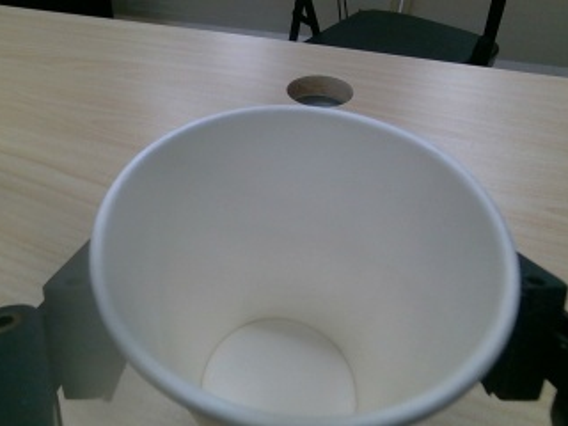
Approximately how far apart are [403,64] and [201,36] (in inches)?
7.37

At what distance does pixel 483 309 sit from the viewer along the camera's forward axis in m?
0.06

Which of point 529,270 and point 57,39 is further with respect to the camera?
point 57,39

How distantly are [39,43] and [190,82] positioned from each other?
0.18 meters

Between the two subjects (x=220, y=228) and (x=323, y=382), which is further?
(x=323, y=382)

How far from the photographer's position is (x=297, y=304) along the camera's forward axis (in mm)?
134

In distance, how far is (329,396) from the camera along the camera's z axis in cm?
13.5

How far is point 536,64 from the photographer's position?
1.37m

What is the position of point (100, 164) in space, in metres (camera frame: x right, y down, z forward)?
(-0.110, -0.029, 0.221)

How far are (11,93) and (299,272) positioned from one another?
294 mm

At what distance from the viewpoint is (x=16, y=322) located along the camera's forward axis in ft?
0.19

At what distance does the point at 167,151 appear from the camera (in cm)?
7.8

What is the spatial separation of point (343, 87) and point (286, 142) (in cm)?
23.1

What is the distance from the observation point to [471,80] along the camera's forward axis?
0.31m

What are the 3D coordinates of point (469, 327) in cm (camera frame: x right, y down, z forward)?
(3.0, 1.9, 6.6)

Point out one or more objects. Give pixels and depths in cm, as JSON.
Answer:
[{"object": "white paper cup", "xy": [302, 267], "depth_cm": 11.1}]

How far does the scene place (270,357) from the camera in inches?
5.68
